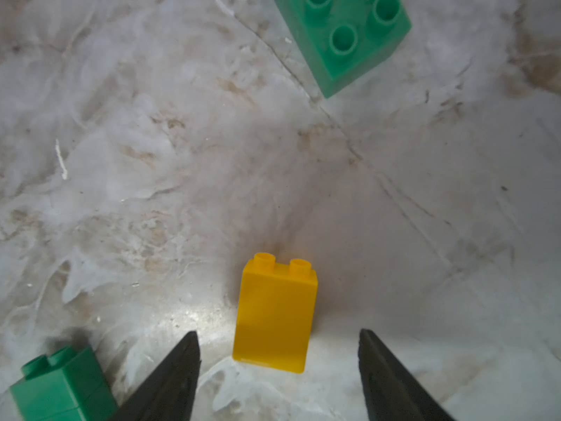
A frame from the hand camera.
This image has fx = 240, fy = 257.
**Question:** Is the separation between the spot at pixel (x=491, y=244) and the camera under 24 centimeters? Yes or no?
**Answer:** Yes.

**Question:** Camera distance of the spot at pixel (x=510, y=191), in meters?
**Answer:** Around 0.101 meters.

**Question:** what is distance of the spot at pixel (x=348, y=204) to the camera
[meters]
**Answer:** Around 0.107 meters.

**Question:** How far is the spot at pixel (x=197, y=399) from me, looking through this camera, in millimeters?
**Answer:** Around 123 millimeters.

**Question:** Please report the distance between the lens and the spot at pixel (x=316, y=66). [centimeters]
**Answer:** Around 9.2 centimeters.

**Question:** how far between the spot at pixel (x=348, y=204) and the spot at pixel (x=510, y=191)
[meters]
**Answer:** Around 0.068 meters.

